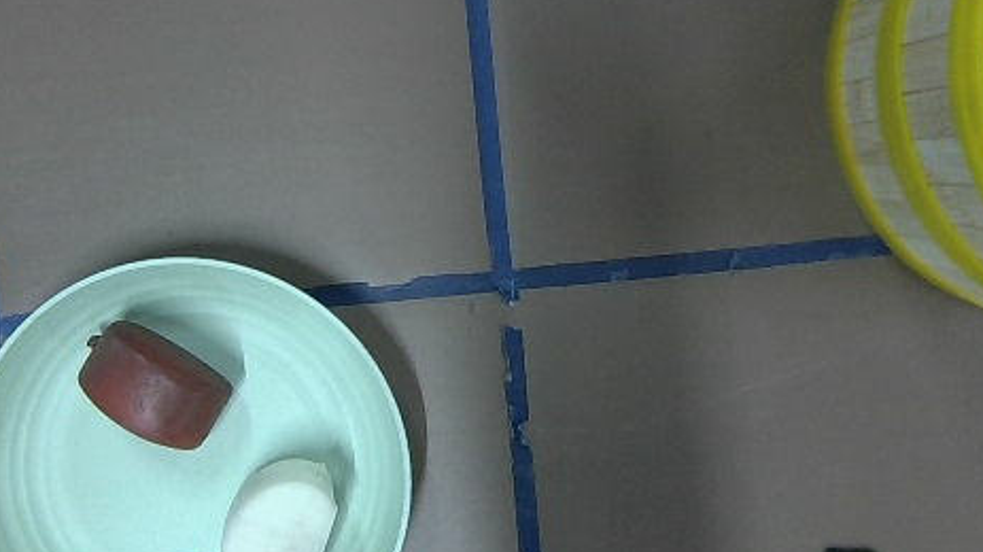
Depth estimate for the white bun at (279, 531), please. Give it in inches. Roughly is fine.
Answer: 17
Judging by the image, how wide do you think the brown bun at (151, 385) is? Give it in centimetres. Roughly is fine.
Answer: 4
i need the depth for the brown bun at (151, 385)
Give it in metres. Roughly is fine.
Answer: 0.42
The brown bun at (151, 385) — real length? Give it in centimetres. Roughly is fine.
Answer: 6
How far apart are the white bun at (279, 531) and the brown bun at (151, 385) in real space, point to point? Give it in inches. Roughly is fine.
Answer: 3
